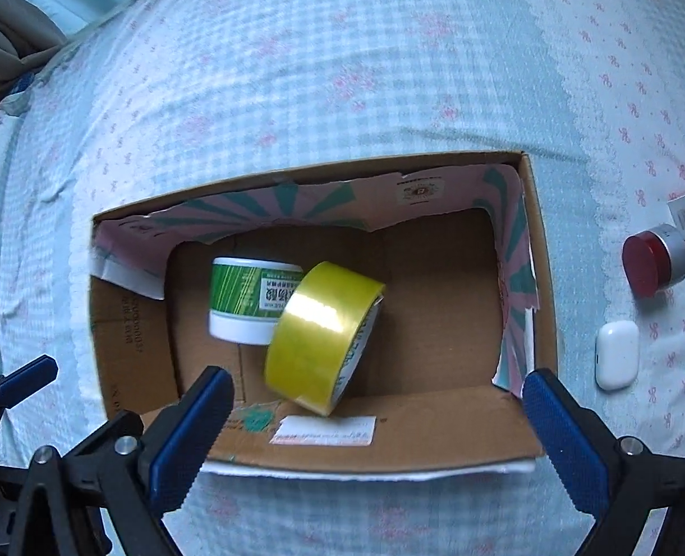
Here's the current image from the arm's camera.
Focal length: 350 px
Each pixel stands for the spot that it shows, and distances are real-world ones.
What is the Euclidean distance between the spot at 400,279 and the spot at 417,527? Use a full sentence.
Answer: The distance separating the spot at 400,279 and the spot at 417,527 is roughly 21.9 cm.
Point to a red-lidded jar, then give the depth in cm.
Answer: 653,260, 17.3 cm
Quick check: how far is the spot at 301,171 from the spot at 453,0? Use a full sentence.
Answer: The direct distance between the spot at 301,171 and the spot at 453,0 works out to 26.9 cm.
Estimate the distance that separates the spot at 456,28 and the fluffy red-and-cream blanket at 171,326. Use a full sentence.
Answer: No fluffy red-and-cream blanket in view, so I can't say.
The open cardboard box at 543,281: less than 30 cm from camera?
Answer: Yes
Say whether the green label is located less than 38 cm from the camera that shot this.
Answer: Yes
